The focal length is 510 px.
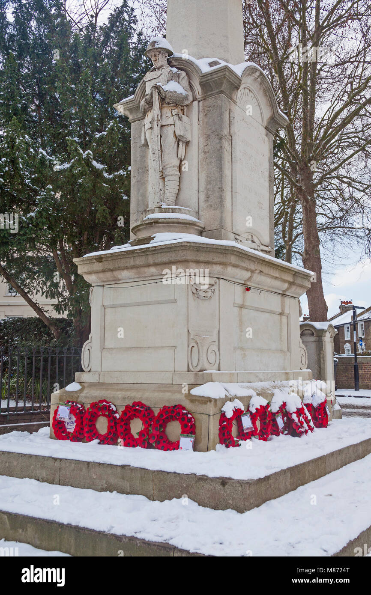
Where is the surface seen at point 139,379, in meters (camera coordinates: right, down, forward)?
(-0.52, 0.94, 5.79)

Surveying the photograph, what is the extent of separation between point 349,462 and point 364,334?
127 feet

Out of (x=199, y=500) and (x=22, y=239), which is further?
(x=22, y=239)

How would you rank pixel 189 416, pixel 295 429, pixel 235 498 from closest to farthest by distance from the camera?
pixel 235 498
pixel 189 416
pixel 295 429

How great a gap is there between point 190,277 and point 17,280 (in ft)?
36.5

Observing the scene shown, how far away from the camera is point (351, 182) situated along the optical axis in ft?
64.4

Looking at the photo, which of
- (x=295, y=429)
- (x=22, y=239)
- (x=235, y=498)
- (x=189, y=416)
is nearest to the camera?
(x=235, y=498)

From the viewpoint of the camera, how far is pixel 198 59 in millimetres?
7047

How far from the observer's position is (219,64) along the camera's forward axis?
667cm

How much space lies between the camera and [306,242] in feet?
58.7

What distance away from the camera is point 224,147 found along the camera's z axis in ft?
21.2

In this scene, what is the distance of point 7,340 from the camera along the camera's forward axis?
1677 cm

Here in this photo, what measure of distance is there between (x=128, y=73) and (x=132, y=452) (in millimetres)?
11663

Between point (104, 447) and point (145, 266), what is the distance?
2.06 m

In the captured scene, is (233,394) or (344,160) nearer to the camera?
(233,394)

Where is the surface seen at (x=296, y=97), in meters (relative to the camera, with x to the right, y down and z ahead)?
(3.80, -6.86, 17.45)

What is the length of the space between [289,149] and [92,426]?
14.5m

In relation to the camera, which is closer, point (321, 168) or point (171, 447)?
point (171, 447)

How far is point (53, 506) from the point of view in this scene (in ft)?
14.4

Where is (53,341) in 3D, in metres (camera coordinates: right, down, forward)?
(-3.72, 1.25, 14.31)

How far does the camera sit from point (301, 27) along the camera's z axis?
1733 cm

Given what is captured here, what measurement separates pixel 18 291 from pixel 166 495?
10992mm

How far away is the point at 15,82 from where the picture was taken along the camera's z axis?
44.7 ft
